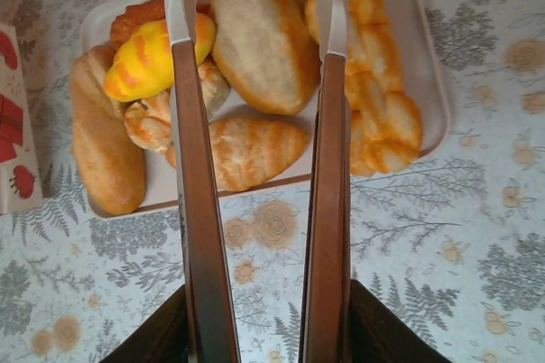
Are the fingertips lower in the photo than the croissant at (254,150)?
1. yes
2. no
1
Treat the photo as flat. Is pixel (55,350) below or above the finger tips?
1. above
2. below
2
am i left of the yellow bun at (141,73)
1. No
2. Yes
1
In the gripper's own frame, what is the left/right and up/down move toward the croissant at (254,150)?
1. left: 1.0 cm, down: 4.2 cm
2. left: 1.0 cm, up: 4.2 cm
1
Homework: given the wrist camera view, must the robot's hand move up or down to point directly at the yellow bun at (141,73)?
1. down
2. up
2
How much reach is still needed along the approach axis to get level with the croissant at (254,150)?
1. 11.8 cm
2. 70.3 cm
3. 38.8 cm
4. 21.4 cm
4
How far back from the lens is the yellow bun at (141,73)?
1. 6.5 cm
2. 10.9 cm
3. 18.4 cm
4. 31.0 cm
4
